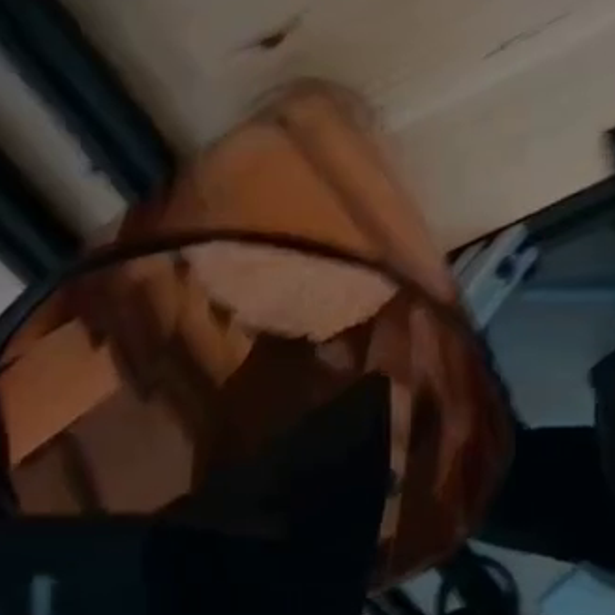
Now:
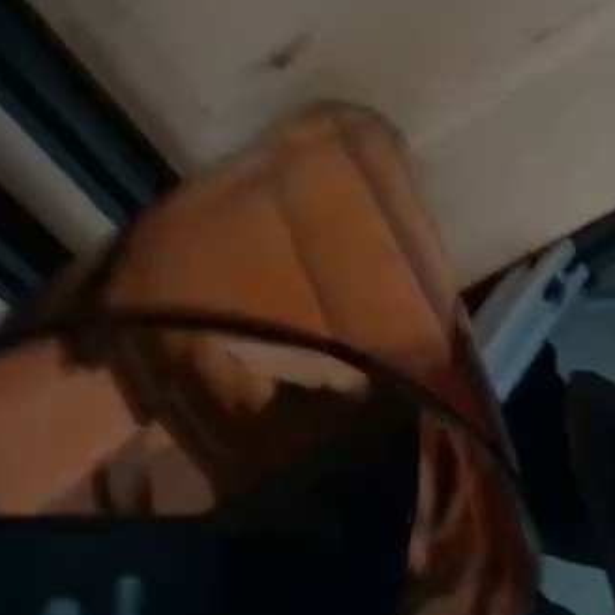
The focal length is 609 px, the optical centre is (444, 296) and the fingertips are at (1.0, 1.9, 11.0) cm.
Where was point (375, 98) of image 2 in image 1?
[357, 82]
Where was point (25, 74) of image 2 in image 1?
[29, 29]
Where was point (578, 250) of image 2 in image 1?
[529, 233]
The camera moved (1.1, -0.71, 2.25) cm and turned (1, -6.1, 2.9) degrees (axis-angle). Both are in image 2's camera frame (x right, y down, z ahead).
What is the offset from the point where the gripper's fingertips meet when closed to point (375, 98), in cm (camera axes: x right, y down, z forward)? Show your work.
Match in image 1: (357, 82)
Lens distortion: small
With the camera's turn undone = (357, 82) rotated by (-1, 6.1, -2.9) degrees = (412, 99)
Disparity in x = 412 - 375 = 37 px
Pixels from centre = 412 - 444 = -32 px
Depth = (focal length × move right - pixels from centre × move ahead) / disparity = (609 × 1.1 - (-32) × 2.25) / 37 = (669.9 - (-72)) / 37 = 741.9 / 37 = 20.1 cm
Right of the camera = (x - centre x) × depth / focal length = (375 - 444) × 20.1 / 609 = -2.3 cm
Down from the camera = (y - centre y) × depth / focal length = (98 - 296) × 20.1 / 609 = -6.5 cm
From the fingertips = (right, down, depth) - fingertips = (-2.3, -6.5, 20.1) - (1.0, 1.9, 11.0) = (-3.3, -8.4, 9.1) cm
Would the fingertips close on that exact spot? no
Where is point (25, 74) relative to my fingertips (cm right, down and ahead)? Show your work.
Match in image 1: (29, 29)
Lens distortion: small
With the camera's turn undone = (29, 29) rotated by (-1, 6.1, -2.9) degrees = (109, 76)
Disparity in x = 109 - 25 = 84 px
Pixels from centre = 109 - 444 = -335 px
Depth = (focal length × move right - pixels from centre × move ahead) / disparity = (609 × 1.1 - (-335) × 2.25) / 84 = (669.9 - (-753.75)) / 84 = 1423.65 / 84 = 16.9 cm
Right of the camera ≈ -11.8 cm
Down from the camera ≈ -6.3 cm
From the fingertips = (right, down, depth) - fingertips = (-11.8, -6.3, 16.9) - (1.0, 1.9, 11.0) = (-12.8, -8.2, 5.9) cm
Would the fingertips close on that exact spot? no
